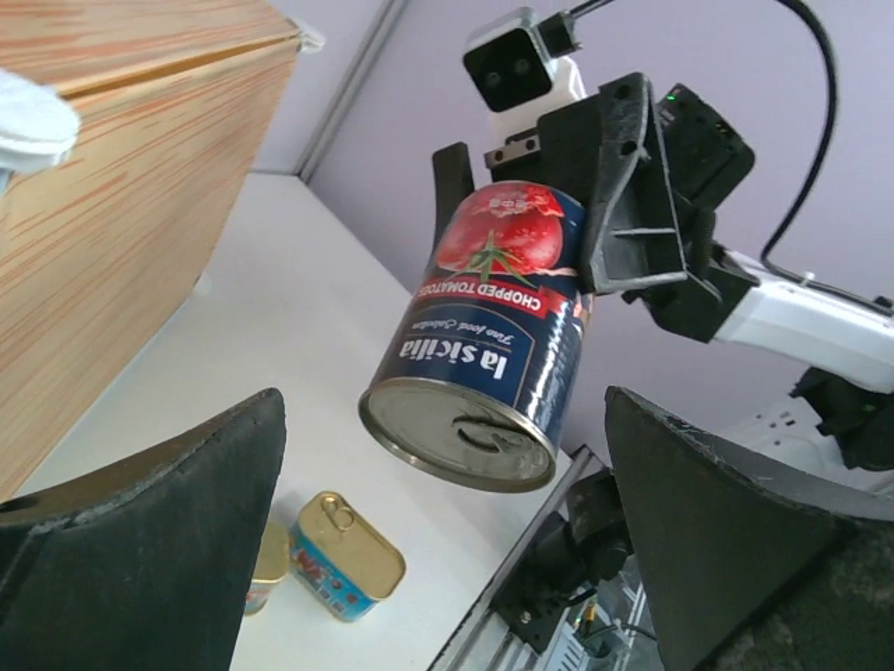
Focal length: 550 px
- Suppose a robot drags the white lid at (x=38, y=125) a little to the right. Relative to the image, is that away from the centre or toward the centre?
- toward the centre
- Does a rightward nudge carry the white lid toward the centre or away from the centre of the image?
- toward the centre
